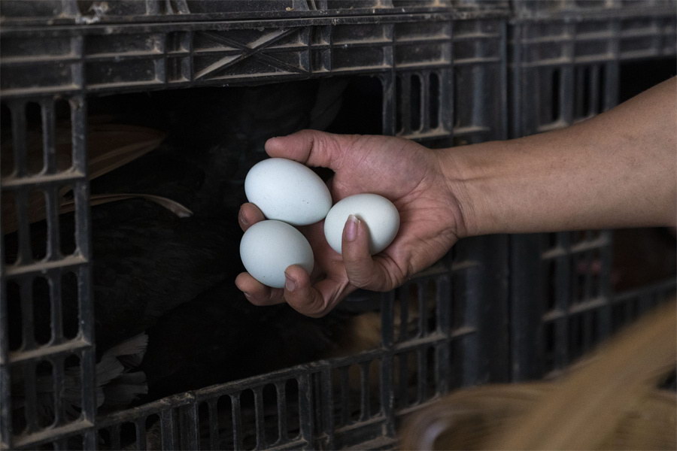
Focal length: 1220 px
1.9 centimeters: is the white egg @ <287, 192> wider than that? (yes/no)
Yes.

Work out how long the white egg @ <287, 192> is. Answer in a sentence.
The object referred to as the white egg @ <287, 192> is roughly 5.6 centimeters long.

